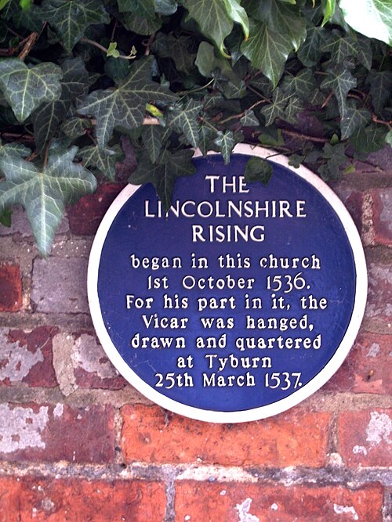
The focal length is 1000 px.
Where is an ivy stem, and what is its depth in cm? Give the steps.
Position in the image: (103, 48)
Edges: (80, 39), (133, 59)
Span in pixels = √((133 − 80)² + (59 − 39)²) = 57 px
Physical span ≈ 5.6 cm
Distance from the camera = focal length × physical span / span in pixels = 1000 × 5.6 / 57 = 98.2 cm
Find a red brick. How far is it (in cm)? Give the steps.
Position in the image: (224, 439)
Edges: (122, 436), (326, 442)
Span in pixels = √((326 − 122)² + (442 − 436)²) = 204 px
Physical span ≈ 23.2 cm
Distance from the camera = focal length × physical span / span in pixels = 1000 × 23.2 / 204 = 113.7 cm
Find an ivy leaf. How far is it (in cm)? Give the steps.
Position in the image: (124, 102)
Edges: (96, 121), (153, 81)
Span in pixels = √((153 − 96)² + (121 − 81)²) = 70 px
Physical span ≈ 6.7 cm
Distance from the camera = focal length × physical span / span in pixels = 1000 × 6.7 / 70 = 95.7 cm
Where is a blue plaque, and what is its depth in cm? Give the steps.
Position in the image: (229, 288)
Edges: (92, 318), (363, 257)
Span in pixels = √((363 − 92)² + (318 − 257)²) = 278 px
Physical span ≈ 30.9 cm
Distance from the camera = focal length × physical span / span in pixels = 1000 × 30.9 / 278 = 111.2 cm
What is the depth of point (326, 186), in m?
1.11
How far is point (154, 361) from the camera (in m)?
1.12
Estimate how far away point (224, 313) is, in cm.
111.5
